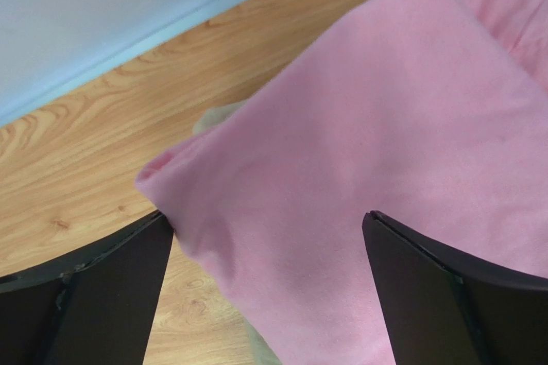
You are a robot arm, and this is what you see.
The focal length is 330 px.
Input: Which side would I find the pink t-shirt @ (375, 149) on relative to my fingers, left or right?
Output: Right
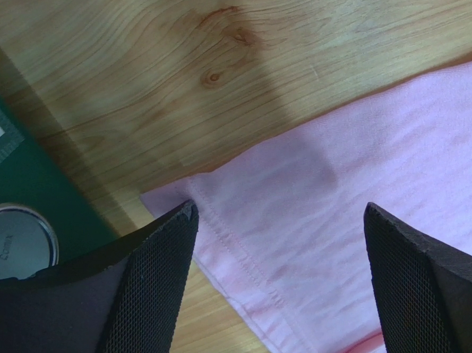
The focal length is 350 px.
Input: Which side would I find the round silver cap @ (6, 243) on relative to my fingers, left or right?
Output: Left
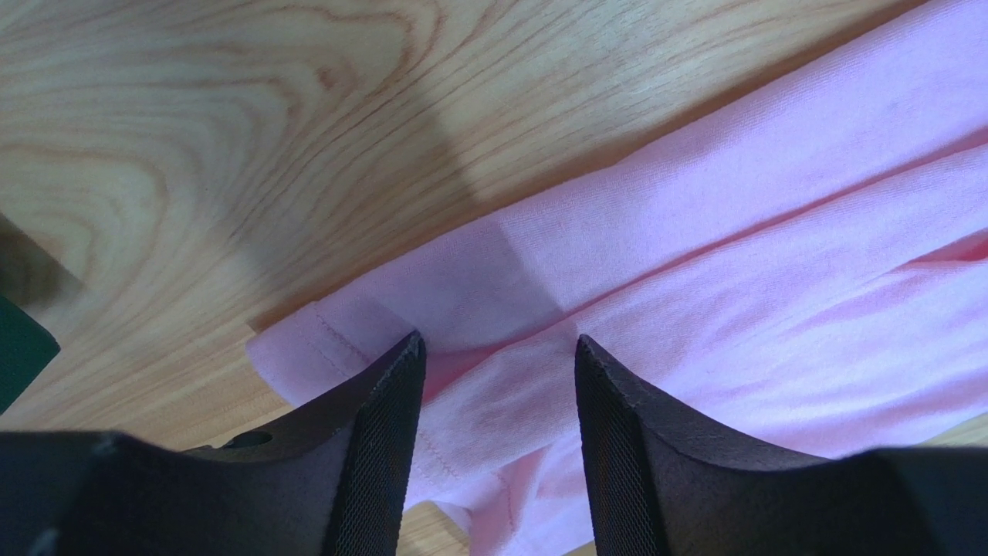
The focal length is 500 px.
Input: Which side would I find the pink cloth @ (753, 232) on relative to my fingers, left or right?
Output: Right
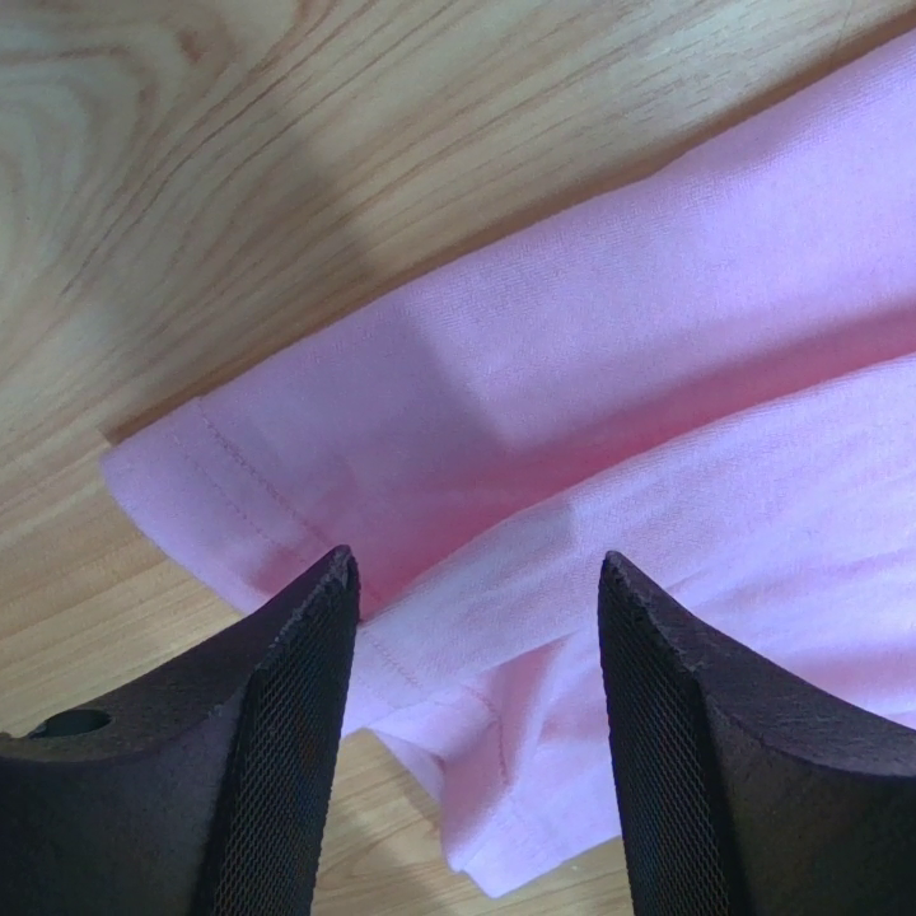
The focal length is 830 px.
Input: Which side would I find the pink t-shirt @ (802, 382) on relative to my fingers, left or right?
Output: Right
